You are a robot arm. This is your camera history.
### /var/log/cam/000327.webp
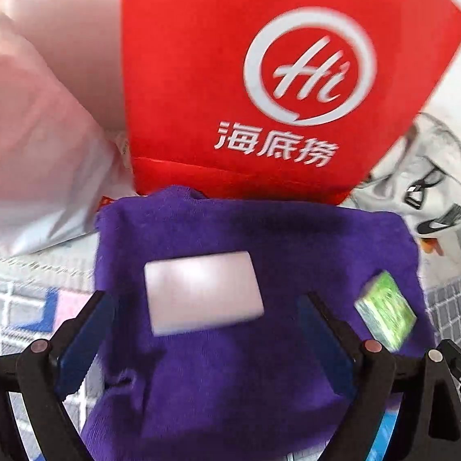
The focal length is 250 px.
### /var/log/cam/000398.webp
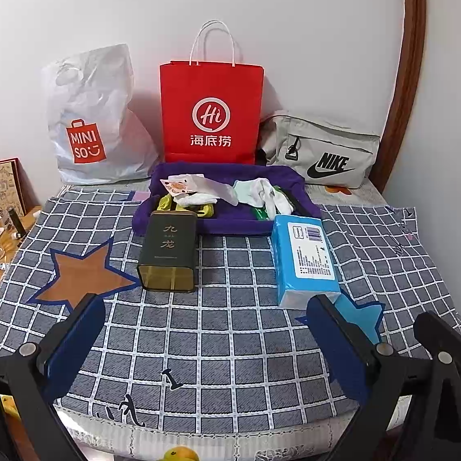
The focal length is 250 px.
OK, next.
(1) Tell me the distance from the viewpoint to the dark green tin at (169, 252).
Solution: 344 mm from the camera.
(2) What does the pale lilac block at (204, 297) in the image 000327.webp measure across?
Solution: 53 mm or so.
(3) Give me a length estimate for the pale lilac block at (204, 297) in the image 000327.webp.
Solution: Looks like 79 mm.
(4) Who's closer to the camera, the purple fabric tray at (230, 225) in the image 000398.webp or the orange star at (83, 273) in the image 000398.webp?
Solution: The orange star is closer.
